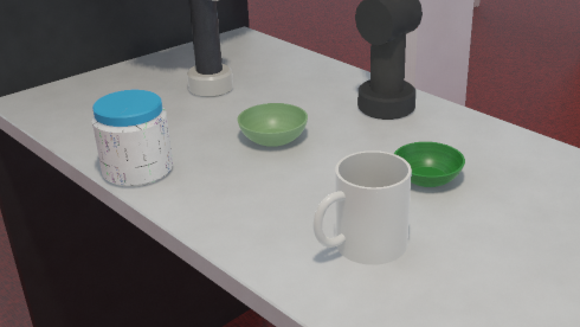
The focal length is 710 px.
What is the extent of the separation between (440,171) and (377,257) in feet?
0.709

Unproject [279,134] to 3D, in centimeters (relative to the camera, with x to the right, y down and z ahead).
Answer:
(-1.3, -4.0, 98.0)

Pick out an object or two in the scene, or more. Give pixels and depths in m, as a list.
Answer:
- bowl (431, 162): 0.944 m
- jar (131, 138): 0.899 m
- mug (368, 210): 0.737 m

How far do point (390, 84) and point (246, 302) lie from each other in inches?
17.62

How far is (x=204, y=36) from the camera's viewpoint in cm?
113.3

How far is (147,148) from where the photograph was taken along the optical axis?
2.996 ft

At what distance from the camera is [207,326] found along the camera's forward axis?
172.5 centimetres

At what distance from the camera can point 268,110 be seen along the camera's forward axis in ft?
3.488

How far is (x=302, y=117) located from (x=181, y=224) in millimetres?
268

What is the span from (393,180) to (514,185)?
202 millimetres

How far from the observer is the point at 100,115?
89.7 centimetres

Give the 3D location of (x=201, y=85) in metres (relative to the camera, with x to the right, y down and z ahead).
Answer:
(-0.140, -0.125, 1.160)

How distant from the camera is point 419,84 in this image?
2.305 metres

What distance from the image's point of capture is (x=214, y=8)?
1.124 m

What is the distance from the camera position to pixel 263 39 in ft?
4.614
